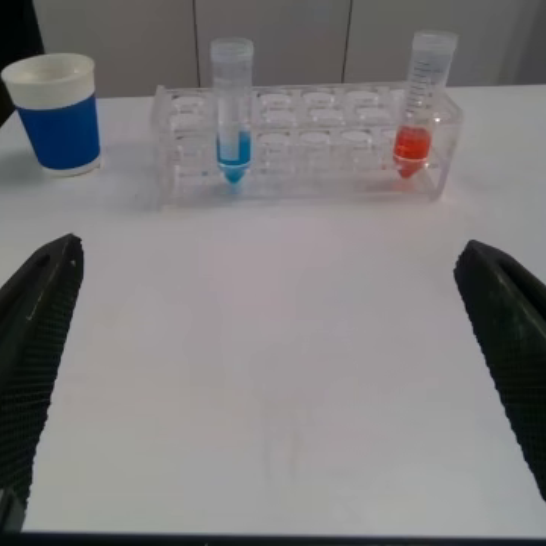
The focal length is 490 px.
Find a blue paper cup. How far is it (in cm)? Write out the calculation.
Location: (47, 116)
Opposite edges: (46, 55), (55, 175)
Apparent size = √((55 − 46)² + (175 − 55)²) = 120 px
Real size ≈ 10.8 cm
Depth = focal length × real size / apparent size = 490 × 10.8 / 120 = 44.1 cm
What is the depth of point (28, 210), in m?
0.420
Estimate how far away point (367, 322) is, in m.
0.309
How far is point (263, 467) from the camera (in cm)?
23.8
